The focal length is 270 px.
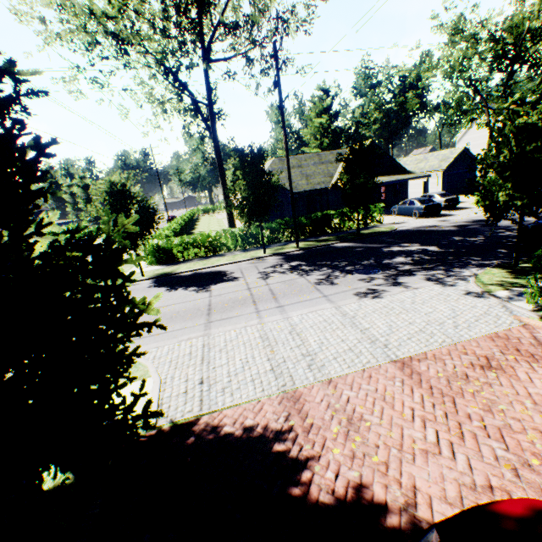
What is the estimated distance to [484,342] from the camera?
659cm

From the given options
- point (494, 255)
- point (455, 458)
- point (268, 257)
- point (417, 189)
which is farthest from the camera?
point (417, 189)

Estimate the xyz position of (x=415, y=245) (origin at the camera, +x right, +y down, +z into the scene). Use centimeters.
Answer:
(838, -150, 1573)

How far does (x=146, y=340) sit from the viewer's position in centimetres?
920

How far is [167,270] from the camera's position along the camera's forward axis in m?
18.0

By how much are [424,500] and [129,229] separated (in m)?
5.27

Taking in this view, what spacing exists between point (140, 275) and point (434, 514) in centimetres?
1810

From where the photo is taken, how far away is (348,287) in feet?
36.4

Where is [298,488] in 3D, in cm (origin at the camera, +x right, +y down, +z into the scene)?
(38, 301, 375)

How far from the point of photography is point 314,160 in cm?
3419

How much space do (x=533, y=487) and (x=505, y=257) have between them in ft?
38.1

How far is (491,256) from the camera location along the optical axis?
12.3 m

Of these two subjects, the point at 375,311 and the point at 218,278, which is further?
the point at 218,278

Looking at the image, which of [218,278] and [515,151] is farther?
[218,278]

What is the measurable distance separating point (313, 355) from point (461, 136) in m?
59.4

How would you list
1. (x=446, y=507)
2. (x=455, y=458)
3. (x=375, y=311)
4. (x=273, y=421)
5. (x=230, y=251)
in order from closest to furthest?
(x=446, y=507)
(x=455, y=458)
(x=273, y=421)
(x=375, y=311)
(x=230, y=251)

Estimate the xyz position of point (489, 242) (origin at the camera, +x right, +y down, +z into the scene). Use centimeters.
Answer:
(1144, -149, 1422)

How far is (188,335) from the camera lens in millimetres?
9086

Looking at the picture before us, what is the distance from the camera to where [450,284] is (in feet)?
33.0

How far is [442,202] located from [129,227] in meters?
27.9

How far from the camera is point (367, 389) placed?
559cm

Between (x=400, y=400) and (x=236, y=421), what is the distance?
3.18m

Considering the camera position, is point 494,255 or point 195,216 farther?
point 195,216
